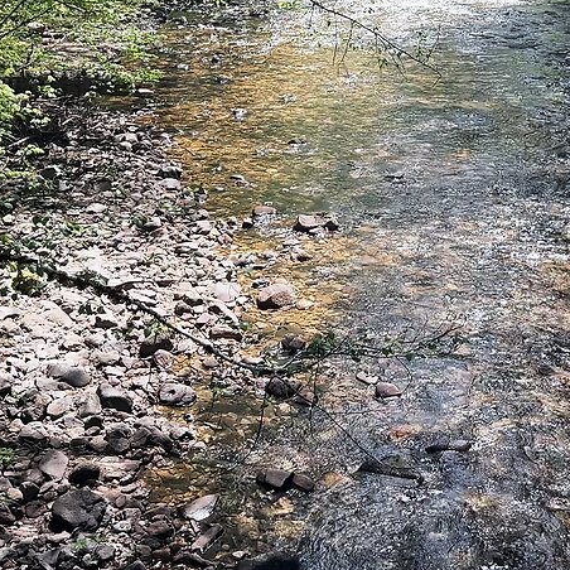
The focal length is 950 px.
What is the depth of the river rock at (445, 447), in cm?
702.3
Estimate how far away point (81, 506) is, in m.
5.89
